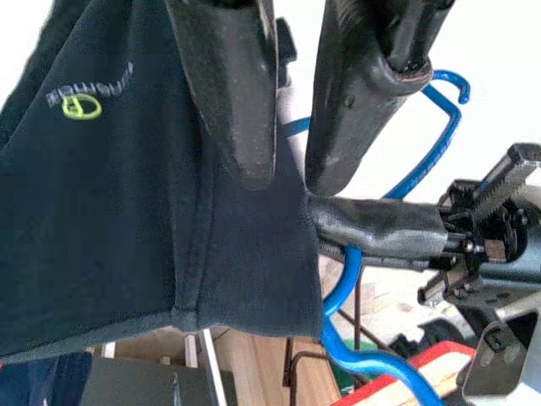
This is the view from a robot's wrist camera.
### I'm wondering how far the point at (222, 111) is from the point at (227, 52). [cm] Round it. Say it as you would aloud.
one centimetre

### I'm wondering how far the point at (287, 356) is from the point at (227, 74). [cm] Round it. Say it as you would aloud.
one hundred three centimetres

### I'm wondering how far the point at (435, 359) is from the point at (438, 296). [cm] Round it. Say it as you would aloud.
forty-six centimetres

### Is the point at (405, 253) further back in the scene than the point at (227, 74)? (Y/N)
Y

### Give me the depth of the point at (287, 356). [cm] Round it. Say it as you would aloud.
ninety-eight centimetres

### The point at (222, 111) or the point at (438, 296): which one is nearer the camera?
the point at (222, 111)

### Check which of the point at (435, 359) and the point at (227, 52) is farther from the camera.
the point at (435, 359)

